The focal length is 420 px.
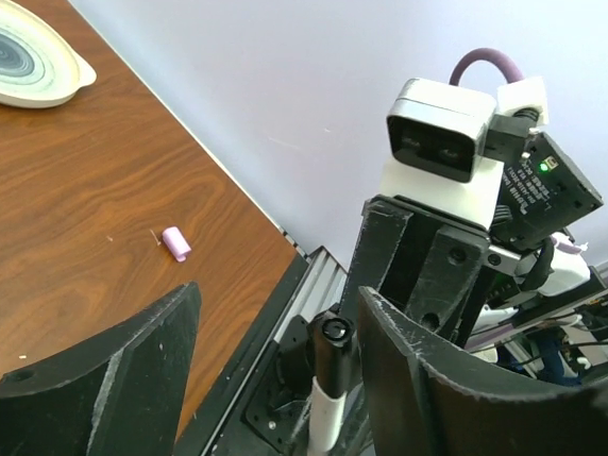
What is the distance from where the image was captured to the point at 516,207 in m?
0.249

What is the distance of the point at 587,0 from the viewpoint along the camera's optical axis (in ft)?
1.703

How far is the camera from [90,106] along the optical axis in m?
0.581

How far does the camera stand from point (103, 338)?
94 millimetres

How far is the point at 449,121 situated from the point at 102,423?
16.0 centimetres

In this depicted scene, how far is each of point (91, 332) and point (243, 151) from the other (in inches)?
17.50

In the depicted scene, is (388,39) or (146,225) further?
(388,39)

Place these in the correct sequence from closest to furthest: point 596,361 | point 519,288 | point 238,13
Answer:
point 519,288 < point 238,13 < point 596,361

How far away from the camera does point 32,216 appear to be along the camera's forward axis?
43.4cm

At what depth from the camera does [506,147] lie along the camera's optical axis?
179mm

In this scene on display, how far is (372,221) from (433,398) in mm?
137

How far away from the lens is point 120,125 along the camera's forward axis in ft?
1.974

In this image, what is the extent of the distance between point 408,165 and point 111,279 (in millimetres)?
378

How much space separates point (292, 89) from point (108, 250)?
0.394 meters

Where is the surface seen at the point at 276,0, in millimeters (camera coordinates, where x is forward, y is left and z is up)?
(639, 42, 354)

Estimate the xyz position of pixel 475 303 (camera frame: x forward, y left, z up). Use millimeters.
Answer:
(211, -87, -38)

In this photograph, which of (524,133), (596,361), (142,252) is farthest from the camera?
(596,361)

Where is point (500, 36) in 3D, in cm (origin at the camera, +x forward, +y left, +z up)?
(56.5, -26.9, 26.2)

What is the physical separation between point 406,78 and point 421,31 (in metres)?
0.067

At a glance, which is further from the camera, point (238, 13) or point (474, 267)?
point (238, 13)

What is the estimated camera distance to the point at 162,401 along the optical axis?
0.105 metres

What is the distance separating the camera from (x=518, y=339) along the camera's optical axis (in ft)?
3.979

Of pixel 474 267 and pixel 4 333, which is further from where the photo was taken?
pixel 4 333
